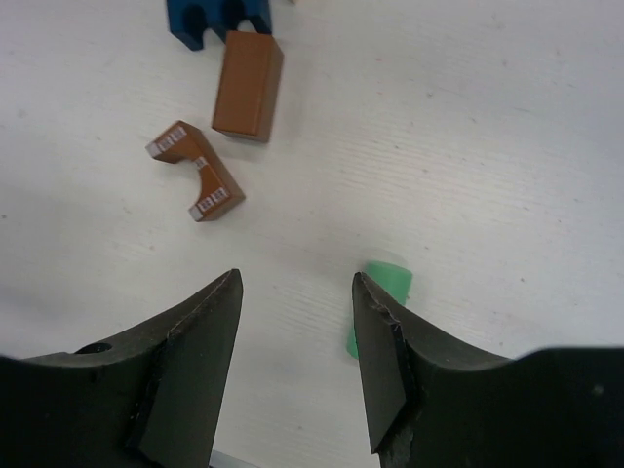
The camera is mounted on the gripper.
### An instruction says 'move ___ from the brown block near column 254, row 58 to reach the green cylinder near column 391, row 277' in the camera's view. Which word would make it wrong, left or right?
left

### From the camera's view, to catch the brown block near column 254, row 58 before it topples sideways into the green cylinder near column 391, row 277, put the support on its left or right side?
right

